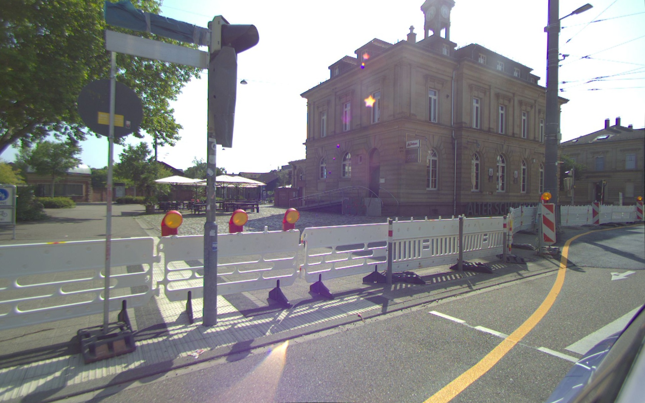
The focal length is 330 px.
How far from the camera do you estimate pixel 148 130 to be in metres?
27.6

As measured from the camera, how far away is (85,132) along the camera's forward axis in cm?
2800

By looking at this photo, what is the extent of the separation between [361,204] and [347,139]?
6108mm

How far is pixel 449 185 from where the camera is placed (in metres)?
22.8

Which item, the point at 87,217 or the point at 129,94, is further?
the point at 87,217

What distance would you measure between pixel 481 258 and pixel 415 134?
46.4 ft

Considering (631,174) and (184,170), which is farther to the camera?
(184,170)

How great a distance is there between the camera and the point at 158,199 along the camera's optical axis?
1311 inches

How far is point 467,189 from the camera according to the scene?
23058 mm

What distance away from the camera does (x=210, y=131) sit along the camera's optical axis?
3.93 m

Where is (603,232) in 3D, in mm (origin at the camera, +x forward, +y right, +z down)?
(13068, 11170, 1316)

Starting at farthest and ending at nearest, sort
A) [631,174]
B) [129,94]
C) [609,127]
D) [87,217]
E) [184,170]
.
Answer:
[184,170] > [609,127] > [631,174] > [87,217] > [129,94]

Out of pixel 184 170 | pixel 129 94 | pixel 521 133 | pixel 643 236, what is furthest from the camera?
pixel 184 170

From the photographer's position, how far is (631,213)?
1950cm

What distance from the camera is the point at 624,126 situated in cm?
5133

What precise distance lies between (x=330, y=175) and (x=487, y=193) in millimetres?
11830

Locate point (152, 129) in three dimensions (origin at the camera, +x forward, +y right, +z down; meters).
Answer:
(25.36, -12.60, -5.03)

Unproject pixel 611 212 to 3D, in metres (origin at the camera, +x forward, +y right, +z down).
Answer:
(18.56, 16.34, 0.79)

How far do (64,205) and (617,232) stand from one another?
128 feet

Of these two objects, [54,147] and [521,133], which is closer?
[521,133]

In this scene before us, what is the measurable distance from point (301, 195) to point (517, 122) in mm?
18034

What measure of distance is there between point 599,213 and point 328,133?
18.2 metres

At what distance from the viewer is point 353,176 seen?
24.6m
